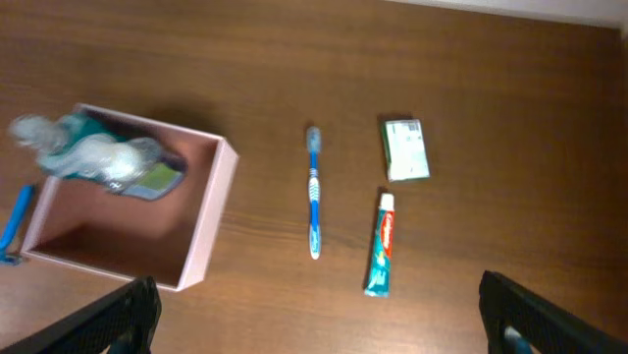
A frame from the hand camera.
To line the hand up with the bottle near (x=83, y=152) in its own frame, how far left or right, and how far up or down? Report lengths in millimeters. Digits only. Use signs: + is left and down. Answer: [232, 40]
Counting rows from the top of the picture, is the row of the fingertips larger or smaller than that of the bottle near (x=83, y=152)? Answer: Larger
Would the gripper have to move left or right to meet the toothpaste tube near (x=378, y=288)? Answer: right
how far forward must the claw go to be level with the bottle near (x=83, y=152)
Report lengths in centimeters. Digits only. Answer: 22.7
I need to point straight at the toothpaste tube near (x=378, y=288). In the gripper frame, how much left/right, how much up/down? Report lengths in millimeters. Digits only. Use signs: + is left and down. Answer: [-93, 259]
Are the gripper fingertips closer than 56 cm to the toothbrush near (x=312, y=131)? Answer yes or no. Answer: Yes
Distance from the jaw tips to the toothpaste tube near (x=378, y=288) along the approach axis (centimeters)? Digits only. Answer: 27.1
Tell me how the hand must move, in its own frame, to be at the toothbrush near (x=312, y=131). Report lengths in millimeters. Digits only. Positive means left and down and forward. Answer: [1, 66, 389]
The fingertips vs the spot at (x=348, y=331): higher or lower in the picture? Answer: Higher
